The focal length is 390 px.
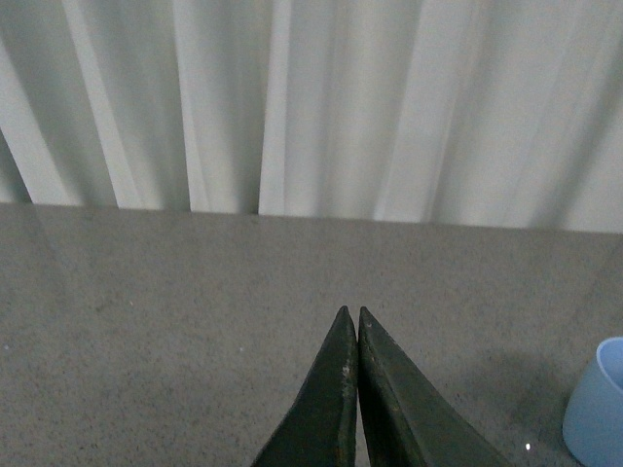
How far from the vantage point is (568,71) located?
1.756 ft

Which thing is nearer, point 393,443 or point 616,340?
point 393,443

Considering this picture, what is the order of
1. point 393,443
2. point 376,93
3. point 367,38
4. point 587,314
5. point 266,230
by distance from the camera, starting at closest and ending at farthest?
1. point 393,443
2. point 587,314
3. point 367,38
4. point 376,93
5. point 266,230

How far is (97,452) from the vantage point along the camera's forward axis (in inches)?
13.02

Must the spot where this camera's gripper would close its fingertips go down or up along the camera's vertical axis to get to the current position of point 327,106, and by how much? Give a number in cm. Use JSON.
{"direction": "up", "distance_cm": 22.5}

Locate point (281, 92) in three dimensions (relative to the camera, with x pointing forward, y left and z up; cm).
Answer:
(57.1, 4.3, 21.6)

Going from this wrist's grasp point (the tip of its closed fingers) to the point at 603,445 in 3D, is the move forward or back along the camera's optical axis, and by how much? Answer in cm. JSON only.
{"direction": "forward", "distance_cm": 20.5}

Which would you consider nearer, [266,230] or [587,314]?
[587,314]

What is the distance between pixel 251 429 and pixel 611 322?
1.494 feet

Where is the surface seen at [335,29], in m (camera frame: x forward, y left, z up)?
(0.539, -0.034, 0.293)

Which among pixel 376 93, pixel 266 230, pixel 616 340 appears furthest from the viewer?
pixel 266 230

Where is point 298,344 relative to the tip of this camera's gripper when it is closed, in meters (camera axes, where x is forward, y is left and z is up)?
(0.339, 0.023, -0.098)

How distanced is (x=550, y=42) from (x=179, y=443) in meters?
0.643

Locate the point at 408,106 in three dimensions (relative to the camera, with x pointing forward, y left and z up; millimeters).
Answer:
(581, -146, 199)

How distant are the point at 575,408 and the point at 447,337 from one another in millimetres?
143

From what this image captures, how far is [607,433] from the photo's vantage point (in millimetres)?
301

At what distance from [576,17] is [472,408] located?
0.501 m

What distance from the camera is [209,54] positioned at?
0.553m

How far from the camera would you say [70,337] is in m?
0.445

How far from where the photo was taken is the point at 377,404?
0.075 metres

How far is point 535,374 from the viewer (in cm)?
41.1

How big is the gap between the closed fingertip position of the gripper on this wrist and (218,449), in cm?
29.8

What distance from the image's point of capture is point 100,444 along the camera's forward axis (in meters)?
0.337

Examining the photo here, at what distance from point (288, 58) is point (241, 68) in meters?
0.086

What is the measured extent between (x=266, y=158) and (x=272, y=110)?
81 mm

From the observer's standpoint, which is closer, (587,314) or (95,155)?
(587,314)

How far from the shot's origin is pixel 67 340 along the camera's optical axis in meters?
0.440
